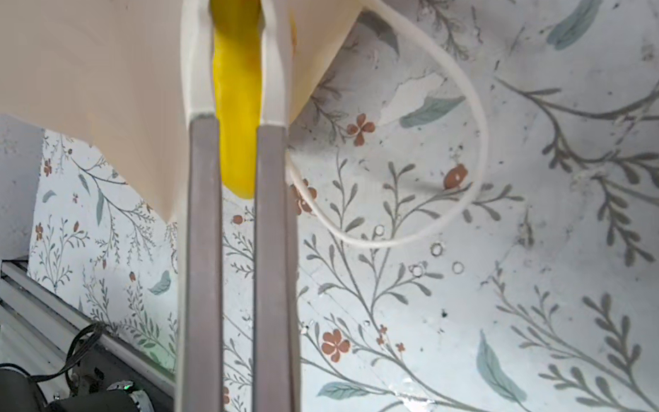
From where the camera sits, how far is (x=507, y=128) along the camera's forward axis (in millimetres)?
216

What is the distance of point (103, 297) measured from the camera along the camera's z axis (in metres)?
0.372

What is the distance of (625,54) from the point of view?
19.7 cm

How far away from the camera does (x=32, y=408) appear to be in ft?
0.761

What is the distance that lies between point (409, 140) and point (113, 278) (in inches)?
10.41

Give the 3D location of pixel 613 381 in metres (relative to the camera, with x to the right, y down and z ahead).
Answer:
(0.098, 0.060, 0.186)

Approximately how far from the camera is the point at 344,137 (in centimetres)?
25.8

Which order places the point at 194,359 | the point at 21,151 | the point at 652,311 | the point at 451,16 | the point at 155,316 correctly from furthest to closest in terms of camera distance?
the point at 21,151
the point at 155,316
the point at 451,16
the point at 652,311
the point at 194,359

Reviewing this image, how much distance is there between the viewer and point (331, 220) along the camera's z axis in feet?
0.842

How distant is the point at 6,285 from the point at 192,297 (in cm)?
54.5

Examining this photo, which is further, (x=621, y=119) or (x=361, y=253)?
(x=361, y=253)

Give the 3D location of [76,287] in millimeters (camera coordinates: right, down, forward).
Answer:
(-235, 71, 400)

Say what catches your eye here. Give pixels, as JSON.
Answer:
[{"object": "yellow fake bread", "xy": [236, 61]}]

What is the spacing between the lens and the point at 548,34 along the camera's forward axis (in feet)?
0.697

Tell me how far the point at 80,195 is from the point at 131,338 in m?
0.146

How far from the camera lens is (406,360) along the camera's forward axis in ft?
0.743

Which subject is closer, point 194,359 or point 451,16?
point 194,359

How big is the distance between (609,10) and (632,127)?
0.138ft
